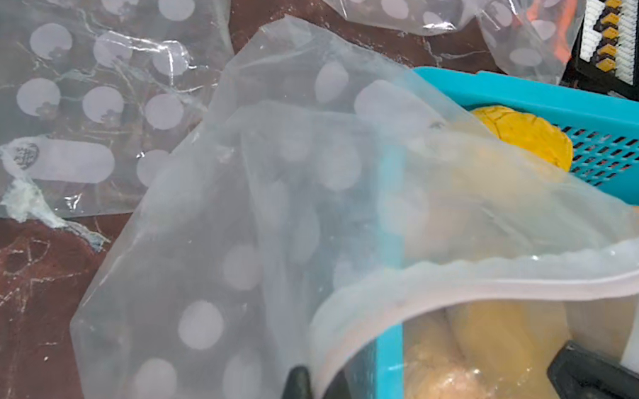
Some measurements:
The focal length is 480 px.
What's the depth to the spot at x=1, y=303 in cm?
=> Around 28.4 centimetres.
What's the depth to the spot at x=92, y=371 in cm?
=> Around 28.5 centimetres.
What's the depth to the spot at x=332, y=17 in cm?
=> Around 37.4 centimetres.
